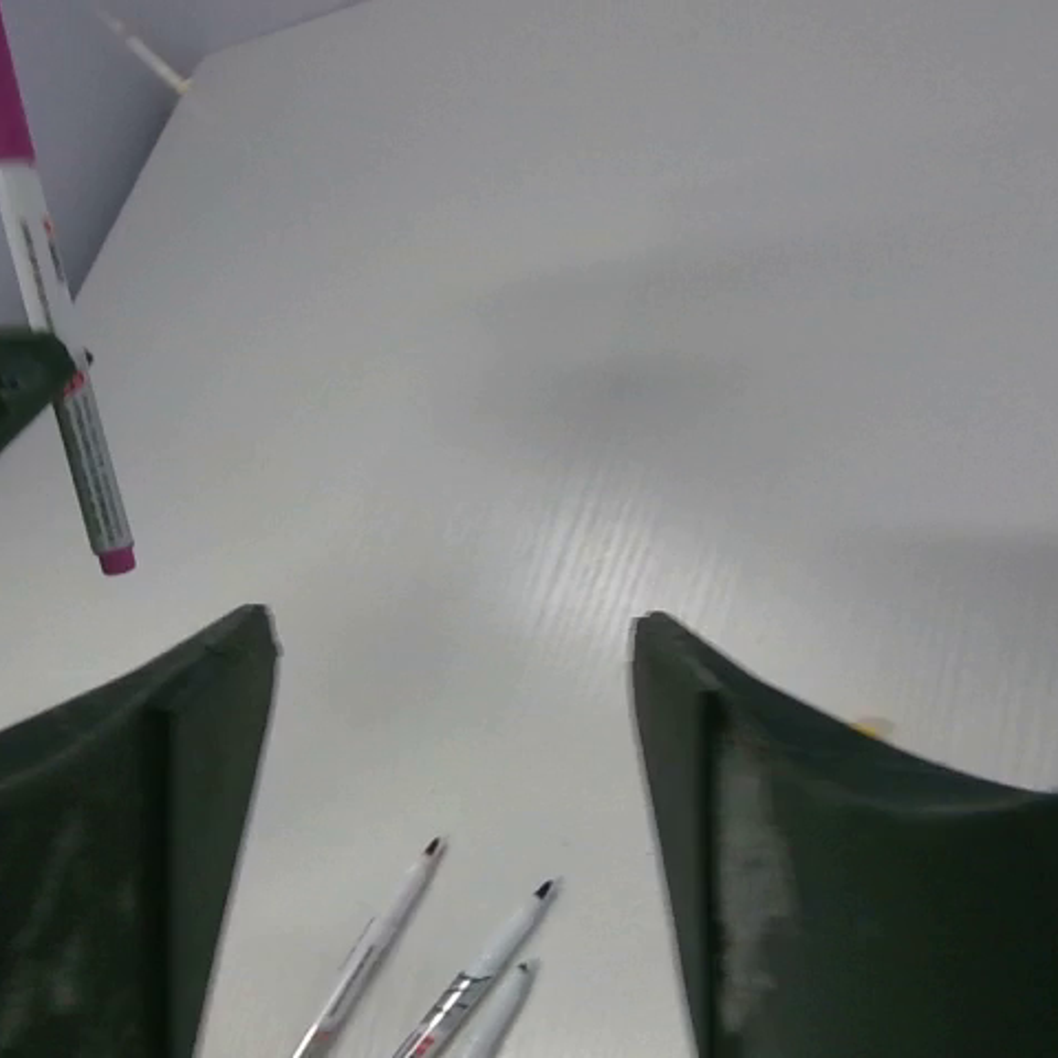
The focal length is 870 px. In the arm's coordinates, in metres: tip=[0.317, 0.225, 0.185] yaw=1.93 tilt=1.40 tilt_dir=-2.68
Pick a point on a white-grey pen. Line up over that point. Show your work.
White-grey pen: at (472, 981)
Spot straight below the gripper: (769, 788)
Gap right in the image ≈ -0.112 m
Gap up in the image ≈ -0.055 m
Image right, in the arm's axes = (cos(yaw), sin(yaw)) = (cos(1.93), sin(1.93)) = (-0.352, 0.936)
Image up, in the arm's axes = (-sin(yaw), cos(yaw)) = (-0.936, -0.352)
Move = gap right × image right + gap up × image up = -0.112 × (-0.352, 0.936) + (-0.055) × (-0.936, -0.352) = (0.091, -0.085) m
Target = tip + move = (0.317, 0.225) + (0.091, -0.085) = (0.408, 0.140) m
Length of the move = √(0.091² + (-0.085)²) = 0.125 m
Lined up before moving (within 0.02 m)? 0.125 ≥ 0.02, so no
